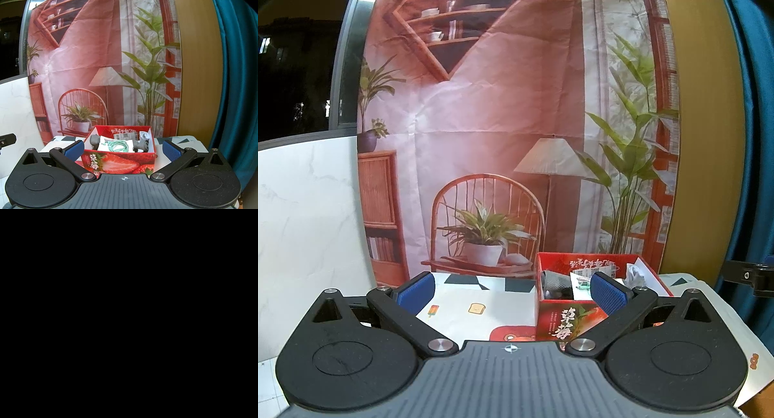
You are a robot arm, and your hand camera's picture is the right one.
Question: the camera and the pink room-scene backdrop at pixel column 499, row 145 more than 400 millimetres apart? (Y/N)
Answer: Y

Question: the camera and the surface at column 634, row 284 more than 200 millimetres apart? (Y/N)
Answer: Y

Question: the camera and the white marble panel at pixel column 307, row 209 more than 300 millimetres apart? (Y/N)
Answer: Y

